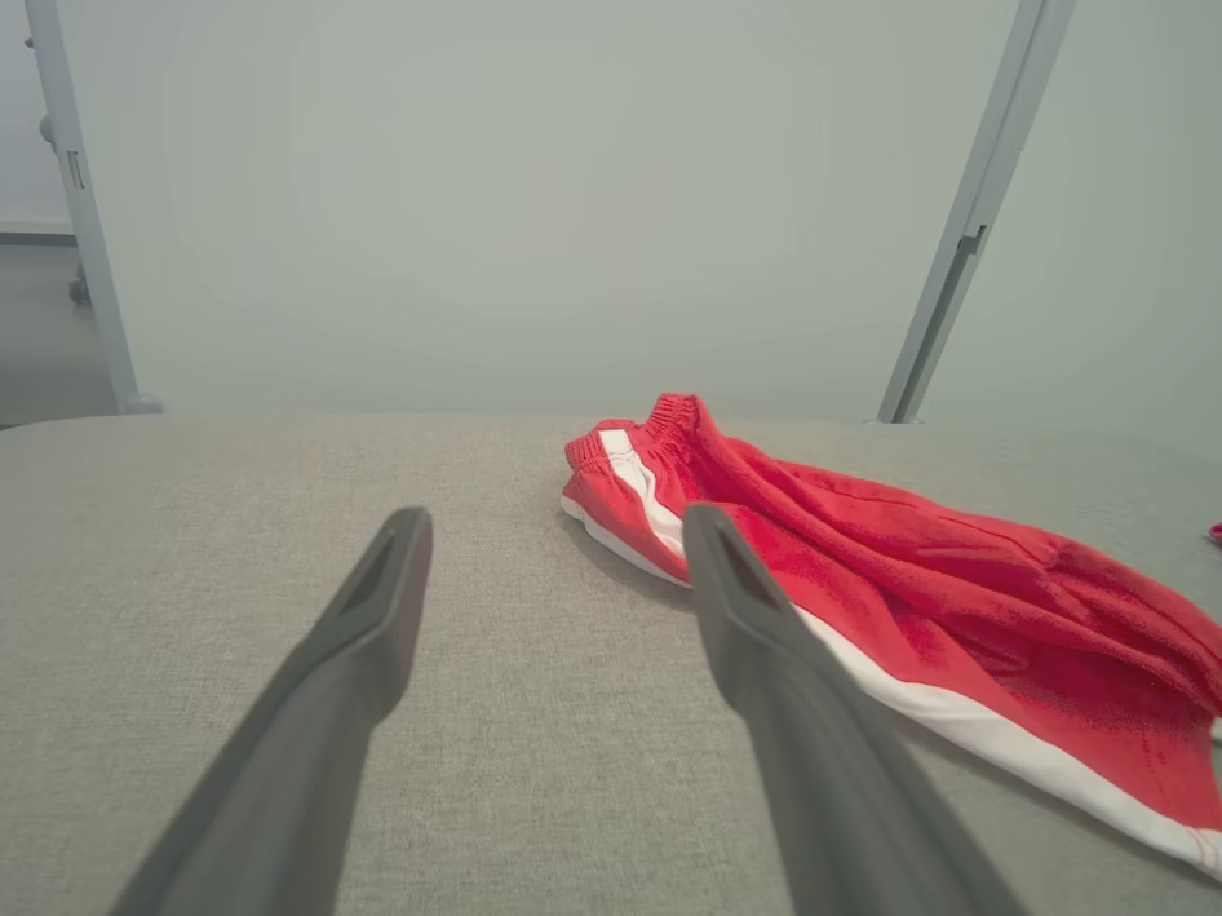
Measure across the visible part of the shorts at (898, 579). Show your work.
True span ≈ 29.5 cm
Endpoints: (603, 422), (1212, 746)
Apparent span = sqrt((1212 - 603)^2 + (746 - 422)^2) = 690 px
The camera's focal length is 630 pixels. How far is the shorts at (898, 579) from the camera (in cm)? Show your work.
Distance = focal length * true span / apparent span = 630 * 29.5 / 690 = 26.9 cm
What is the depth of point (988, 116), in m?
0.711
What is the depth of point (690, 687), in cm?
25.5
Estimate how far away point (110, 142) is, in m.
0.607
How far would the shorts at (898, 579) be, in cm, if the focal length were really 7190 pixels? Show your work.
Distance = focal length * true span / apparent span = 7190 * 29.5 / 690 = 307.4 cm
